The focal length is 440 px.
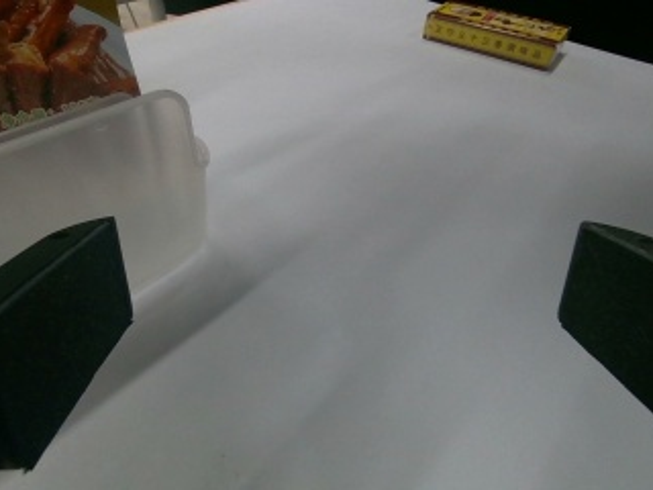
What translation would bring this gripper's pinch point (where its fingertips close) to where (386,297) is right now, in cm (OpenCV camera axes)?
(2.1, 1.8, 9.2)

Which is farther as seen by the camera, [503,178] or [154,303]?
[503,178]

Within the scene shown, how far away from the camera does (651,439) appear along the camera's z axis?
0.165 metres

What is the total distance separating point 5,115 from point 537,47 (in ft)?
1.302

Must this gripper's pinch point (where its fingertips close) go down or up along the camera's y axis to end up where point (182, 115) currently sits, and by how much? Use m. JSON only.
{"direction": "up", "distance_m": 0.053}

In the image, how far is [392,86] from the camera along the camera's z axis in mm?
360

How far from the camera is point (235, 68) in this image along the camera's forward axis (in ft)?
1.216

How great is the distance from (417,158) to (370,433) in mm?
184

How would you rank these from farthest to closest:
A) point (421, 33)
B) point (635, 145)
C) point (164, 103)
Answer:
point (421, 33), point (635, 145), point (164, 103)

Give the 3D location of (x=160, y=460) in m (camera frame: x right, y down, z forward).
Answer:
(-0.057, 0.074, 0.149)

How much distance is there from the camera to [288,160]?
0.279 metres

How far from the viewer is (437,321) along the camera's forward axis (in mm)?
198

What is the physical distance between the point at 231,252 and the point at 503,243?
0.463 feet

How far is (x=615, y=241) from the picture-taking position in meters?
0.079

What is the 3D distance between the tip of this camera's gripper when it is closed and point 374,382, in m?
0.079

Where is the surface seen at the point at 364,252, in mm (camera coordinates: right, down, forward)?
(19, 4, 225)

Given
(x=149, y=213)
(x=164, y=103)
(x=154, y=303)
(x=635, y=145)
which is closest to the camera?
(x=164, y=103)

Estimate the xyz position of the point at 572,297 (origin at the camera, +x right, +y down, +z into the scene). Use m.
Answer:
(0.049, 0.010, 0.090)

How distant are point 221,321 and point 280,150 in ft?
0.447

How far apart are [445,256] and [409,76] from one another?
0.683 ft

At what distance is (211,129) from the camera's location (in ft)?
0.987

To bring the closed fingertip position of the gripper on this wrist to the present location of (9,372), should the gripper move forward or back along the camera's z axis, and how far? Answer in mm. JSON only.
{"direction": "back", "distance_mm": 55}

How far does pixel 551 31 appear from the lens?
1.298ft

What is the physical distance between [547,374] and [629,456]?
0.119ft

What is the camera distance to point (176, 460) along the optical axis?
0.149 metres

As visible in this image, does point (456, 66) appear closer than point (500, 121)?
No

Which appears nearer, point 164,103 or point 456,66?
point 164,103
